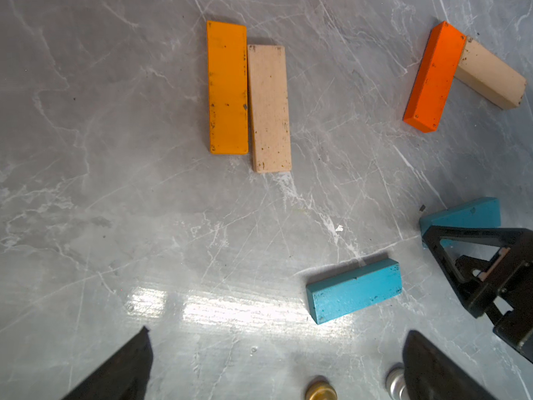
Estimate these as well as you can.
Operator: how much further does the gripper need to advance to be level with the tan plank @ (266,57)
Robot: 6.1 inches.
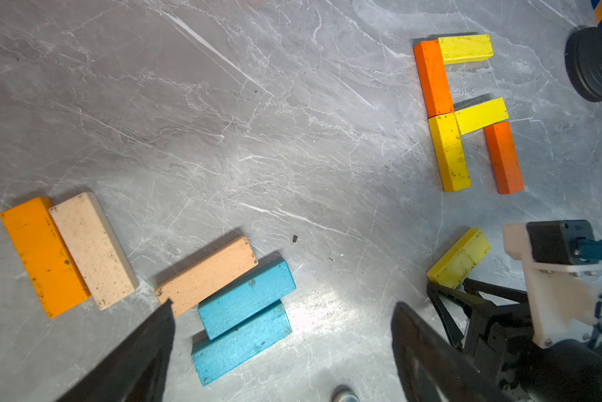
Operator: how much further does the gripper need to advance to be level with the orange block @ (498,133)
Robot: 10.2 inches.
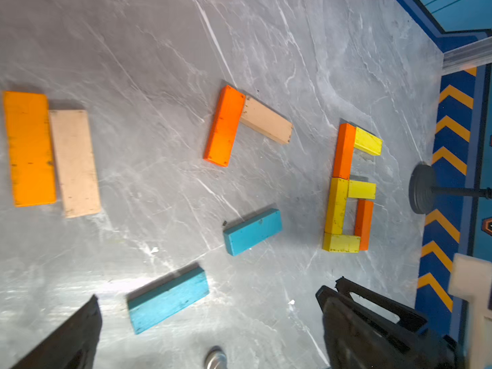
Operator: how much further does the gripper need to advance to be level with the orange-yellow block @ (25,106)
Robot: 5.1 inches.
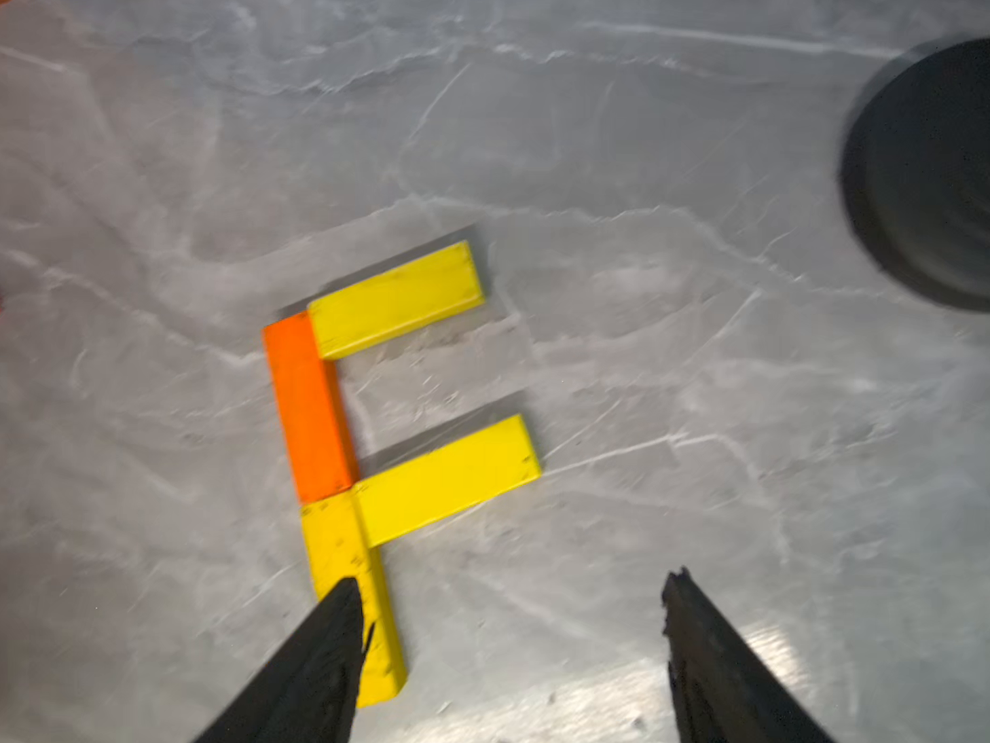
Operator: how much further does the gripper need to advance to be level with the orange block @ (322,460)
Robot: 4.7 inches.
